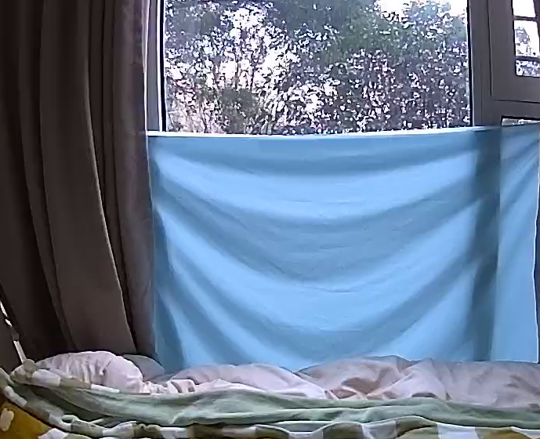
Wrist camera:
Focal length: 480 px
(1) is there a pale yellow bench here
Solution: no
(2) At which pixel can you see the sky-blue cloth, and how far away, in cm?
Solution: (343, 248), 126 centimeters
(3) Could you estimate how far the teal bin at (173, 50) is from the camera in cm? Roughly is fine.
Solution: not found
(4) What distance separates the spot at (55, 373) from the camera in cm? Roughly is fine.
Solution: 96 centimeters
